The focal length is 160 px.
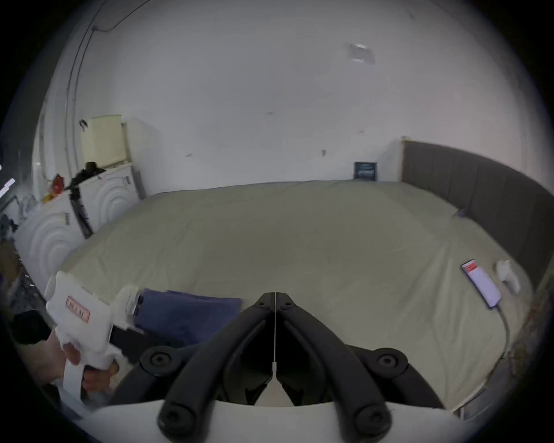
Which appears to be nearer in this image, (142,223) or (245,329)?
(245,329)

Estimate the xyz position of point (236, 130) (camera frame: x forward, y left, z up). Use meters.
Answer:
(0.973, 0.271, 0.614)

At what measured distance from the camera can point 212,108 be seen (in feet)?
2.968

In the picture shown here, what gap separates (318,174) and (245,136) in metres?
0.557

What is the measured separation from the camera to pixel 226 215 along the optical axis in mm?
647

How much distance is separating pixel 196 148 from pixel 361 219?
1154mm

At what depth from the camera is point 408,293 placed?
9.45 inches

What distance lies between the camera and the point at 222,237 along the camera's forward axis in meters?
0.488

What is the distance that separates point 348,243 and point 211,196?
81.3 cm

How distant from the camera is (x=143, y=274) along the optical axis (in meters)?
0.333

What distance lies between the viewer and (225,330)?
0.063 m

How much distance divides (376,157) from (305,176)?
54.6 cm

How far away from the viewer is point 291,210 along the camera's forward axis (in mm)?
641

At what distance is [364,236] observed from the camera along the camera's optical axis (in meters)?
0.435

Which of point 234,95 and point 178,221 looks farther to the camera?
point 234,95

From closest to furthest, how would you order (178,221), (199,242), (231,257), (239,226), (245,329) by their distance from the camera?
(245,329), (231,257), (199,242), (239,226), (178,221)

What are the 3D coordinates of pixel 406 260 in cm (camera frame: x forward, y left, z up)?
(31.9, -32.3, -9.7)

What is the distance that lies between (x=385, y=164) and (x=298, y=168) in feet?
2.134

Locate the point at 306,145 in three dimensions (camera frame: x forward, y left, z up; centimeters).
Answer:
(98.8, -19.3, 49.7)

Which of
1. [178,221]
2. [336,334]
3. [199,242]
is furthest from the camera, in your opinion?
[178,221]

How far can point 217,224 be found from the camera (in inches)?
22.73

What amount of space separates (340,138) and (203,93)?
39.54 inches

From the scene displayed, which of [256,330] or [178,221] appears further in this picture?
[178,221]
